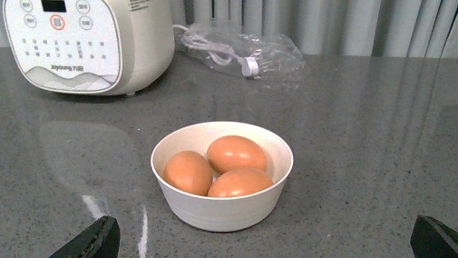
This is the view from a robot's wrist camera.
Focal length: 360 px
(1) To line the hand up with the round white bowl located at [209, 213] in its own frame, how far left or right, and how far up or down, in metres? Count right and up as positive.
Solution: -0.024, -0.110
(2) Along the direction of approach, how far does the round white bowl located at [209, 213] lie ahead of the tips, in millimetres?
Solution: 133
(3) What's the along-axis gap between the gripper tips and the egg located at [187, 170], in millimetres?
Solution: 168
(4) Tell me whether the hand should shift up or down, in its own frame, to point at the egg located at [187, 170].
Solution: down
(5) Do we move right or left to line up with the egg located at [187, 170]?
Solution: left
